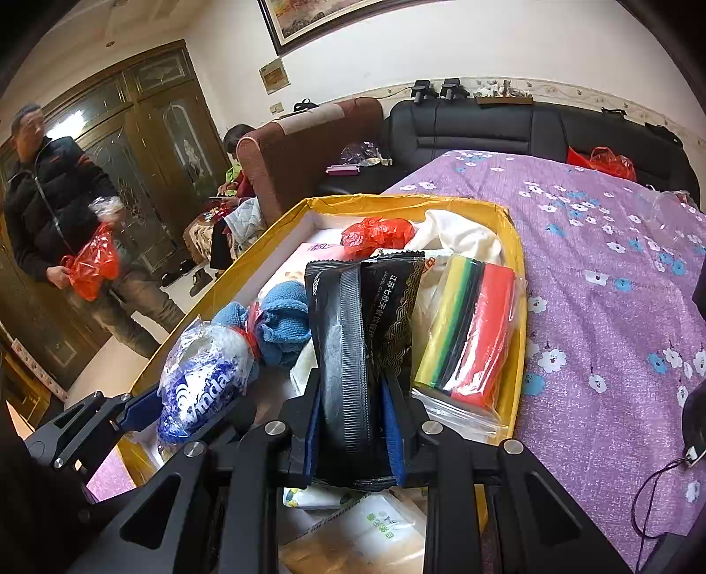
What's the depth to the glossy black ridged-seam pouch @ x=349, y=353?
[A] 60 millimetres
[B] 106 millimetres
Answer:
B
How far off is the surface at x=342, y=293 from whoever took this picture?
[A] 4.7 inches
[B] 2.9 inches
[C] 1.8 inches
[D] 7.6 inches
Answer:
A
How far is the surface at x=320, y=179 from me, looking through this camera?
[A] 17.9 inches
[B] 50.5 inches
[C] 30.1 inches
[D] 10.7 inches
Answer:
B
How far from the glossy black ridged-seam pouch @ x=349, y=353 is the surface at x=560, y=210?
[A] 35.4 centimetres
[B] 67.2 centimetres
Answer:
A
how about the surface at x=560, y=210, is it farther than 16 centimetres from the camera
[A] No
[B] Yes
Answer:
B
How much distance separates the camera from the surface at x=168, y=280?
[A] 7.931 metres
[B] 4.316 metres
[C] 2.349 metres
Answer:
C
